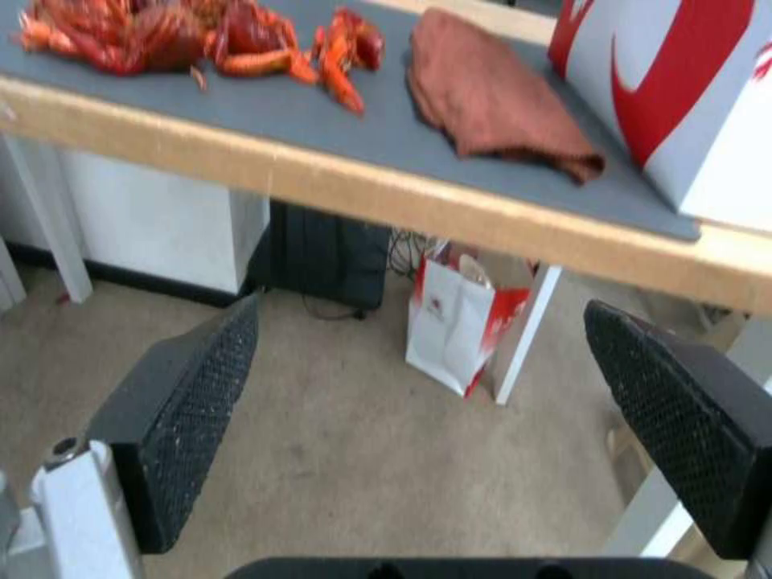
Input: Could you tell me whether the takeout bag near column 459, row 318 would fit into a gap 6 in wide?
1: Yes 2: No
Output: 2
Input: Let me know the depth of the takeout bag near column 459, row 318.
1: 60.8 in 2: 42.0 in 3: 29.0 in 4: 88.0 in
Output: 2
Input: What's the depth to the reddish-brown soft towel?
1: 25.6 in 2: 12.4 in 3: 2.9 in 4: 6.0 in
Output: 2
